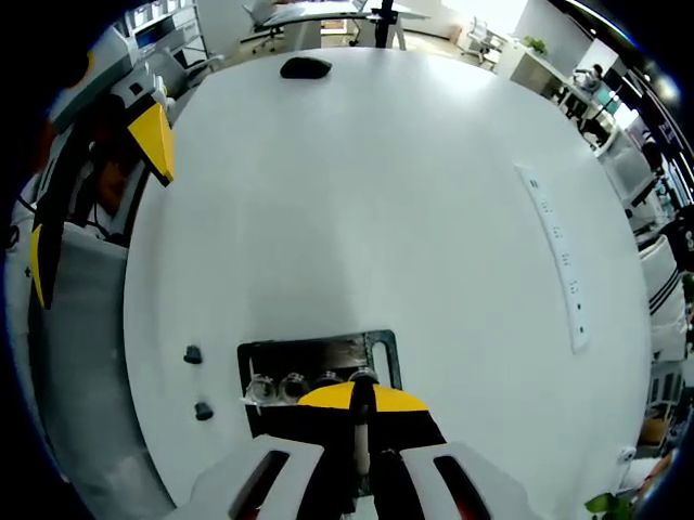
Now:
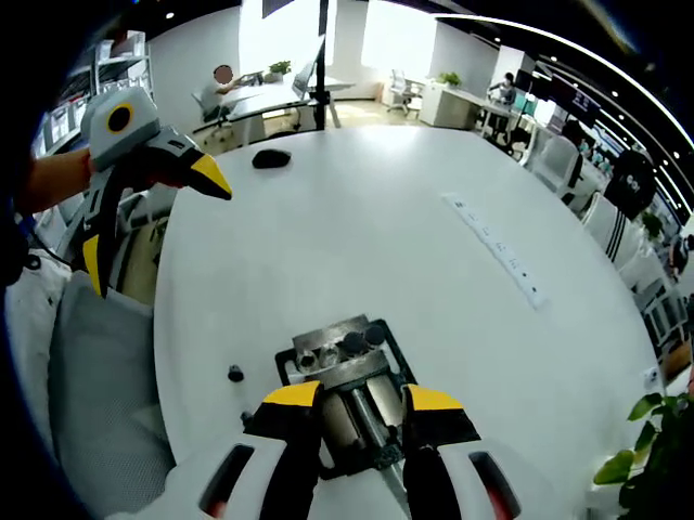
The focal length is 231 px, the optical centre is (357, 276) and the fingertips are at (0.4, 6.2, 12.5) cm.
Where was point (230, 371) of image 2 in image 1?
[187, 352]
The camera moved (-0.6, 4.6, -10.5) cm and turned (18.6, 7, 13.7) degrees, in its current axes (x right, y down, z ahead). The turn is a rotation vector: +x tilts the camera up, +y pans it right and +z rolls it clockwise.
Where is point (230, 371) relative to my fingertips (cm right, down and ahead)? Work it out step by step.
Same point in image 1: (187, 352)
Lens distortion: too large to triangulate
Estimated depth ≈ 20.7 cm
Right of the camera ≈ -13.8 cm
Down from the camera ≈ 10.3 cm
Offset = (right, down, depth) - fingertips = (-13.8, 10.3, 20.7) - (0.4, 6.2, 12.5) = (-14.2, 4.1, 8.2) cm
Between the fingers? no
